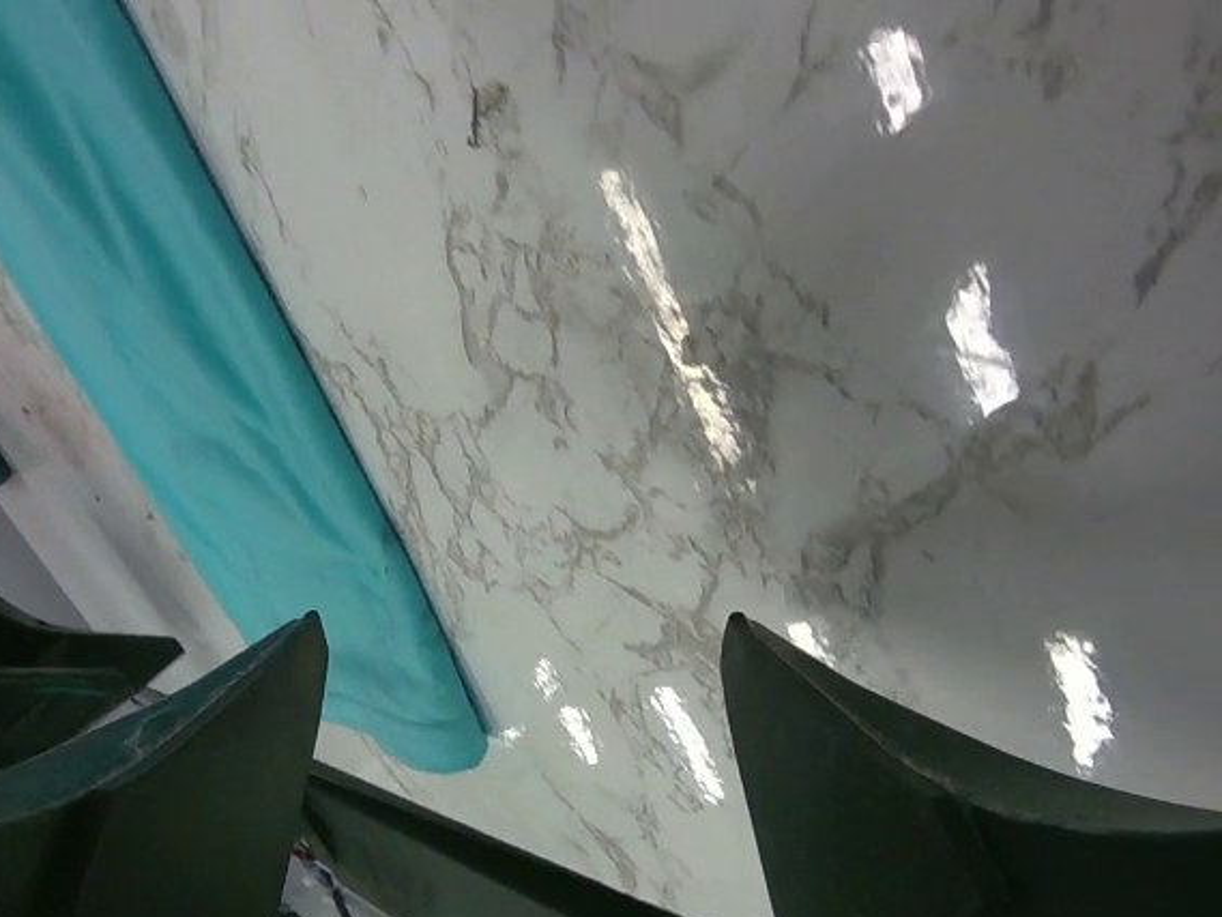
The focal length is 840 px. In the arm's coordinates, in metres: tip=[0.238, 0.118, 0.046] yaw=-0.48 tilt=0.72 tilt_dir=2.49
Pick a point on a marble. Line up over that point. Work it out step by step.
Marble: pixel (799, 312)
Where the gripper would land: (646, 520)
Gap right in the picture ≈ 0.022 m
Gap up in the picture ≈ 0.055 m
Picture right, in the arm's axes = (cos(yaw), sin(yaw)) = (cos(-0.48), sin(-0.48)) = (0.887, -0.462)
Picture up, in the arm's axes = (-sin(yaw), cos(yaw)) = (0.462, 0.887)
Move = gap right × picture right + gap up × picture up = 0.022 × (0.887, -0.462) + 0.055 × (0.462, 0.887) = (0.045, 0.039) m
Goal = tip + move = (0.238, 0.118) + (0.045, 0.039) = (0.283, 0.157) m
Distance to move = √(0.045² + 0.039²) = 0.060 m
Lined up to begin with (within 0.02 m)? 0.060 ≥ 0.02, so no
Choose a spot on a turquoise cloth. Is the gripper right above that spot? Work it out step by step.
Turquoise cloth: pixel (35, 102)
Where the gripper would land: (646, 520)
Gap right in the picture ≈ -0.207 m
Gap up in the picture ≈ 0.042 m
Picture right, in the arm's axes = (cos(yaw), sin(yaw)) = (cos(-0.48), sin(-0.48)) = (0.887, -0.462)
Picture up, in the arm's axes = (-sin(yaw), cos(yaw)) = (0.462, 0.887)
Move = gap right × picture right + gap up × picture up = -0.207 × (0.887, -0.462) + 0.042 × (0.462, 0.887) = (-0.164, 0.133) m
Goal = tip + move = (0.238, 0.118) + (-0.164, 0.133) = (0.074, 0.251) m
Distance to move = √((-0.164)² + 0.133²) = 0.211 m
Lined up (within 0.02 m)? 0.211 ≥ 0.02, so no
